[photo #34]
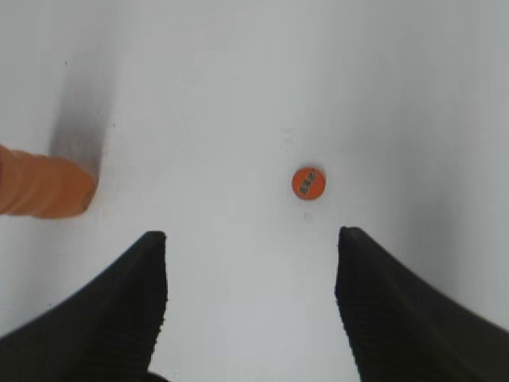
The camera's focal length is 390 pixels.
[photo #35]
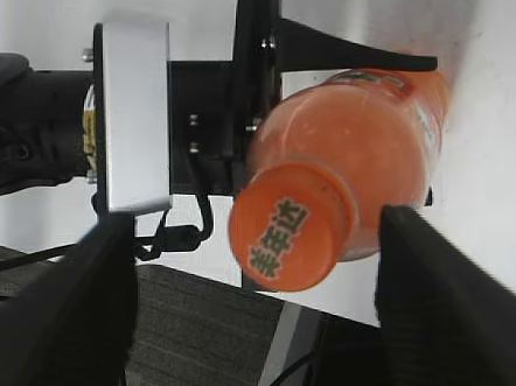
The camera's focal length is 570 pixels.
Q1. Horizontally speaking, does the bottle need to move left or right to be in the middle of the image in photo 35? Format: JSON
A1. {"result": "left"}

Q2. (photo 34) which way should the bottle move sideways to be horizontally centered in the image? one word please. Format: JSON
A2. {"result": "right"}

